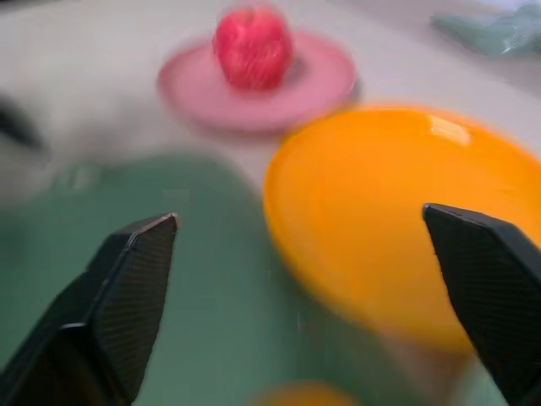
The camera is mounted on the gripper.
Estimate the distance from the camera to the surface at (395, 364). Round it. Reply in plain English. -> The surface at (395, 364) lies at roughly 6 inches from the camera.
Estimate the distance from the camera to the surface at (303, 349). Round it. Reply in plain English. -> The surface at (303, 349) lies at roughly 7 inches from the camera.
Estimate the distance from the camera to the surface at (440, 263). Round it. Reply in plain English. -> The surface at (440, 263) lies at roughly 4 inches from the camera.
